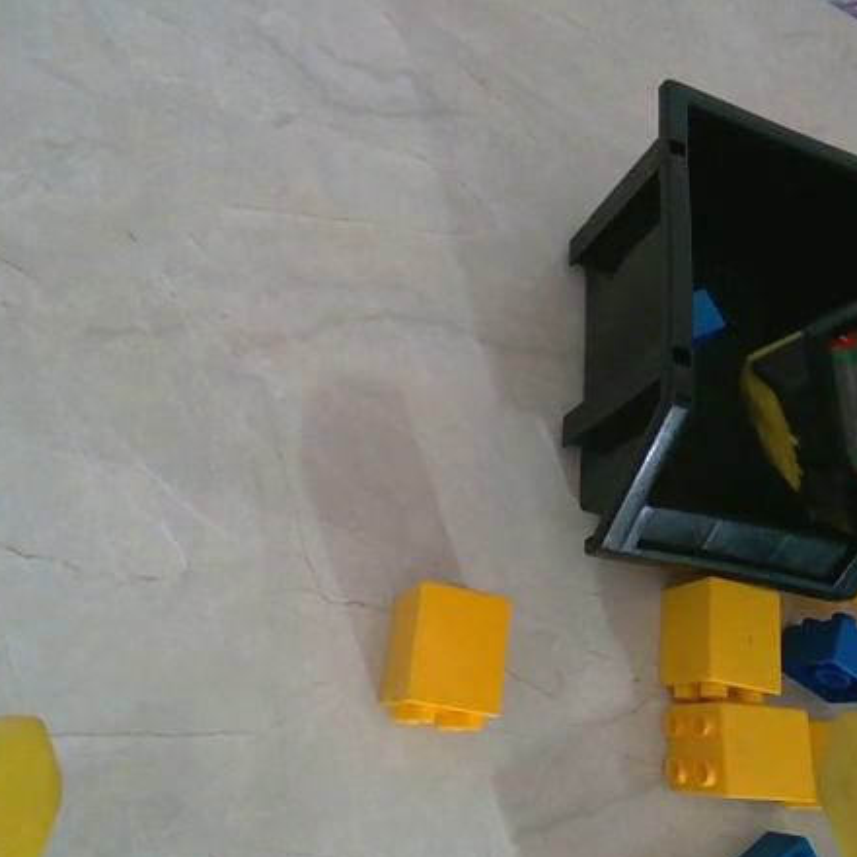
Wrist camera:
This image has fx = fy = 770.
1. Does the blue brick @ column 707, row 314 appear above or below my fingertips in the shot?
above
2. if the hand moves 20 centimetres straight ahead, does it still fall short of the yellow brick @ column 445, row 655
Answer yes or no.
no
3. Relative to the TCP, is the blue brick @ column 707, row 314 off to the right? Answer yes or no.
yes
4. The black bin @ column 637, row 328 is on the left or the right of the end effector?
right
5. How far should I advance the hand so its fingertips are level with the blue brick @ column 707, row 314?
252 millimetres
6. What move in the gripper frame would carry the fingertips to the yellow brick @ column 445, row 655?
right by 4 millimetres, down by 88 millimetres and forward by 123 millimetres
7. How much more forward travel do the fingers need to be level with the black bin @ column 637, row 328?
211 millimetres
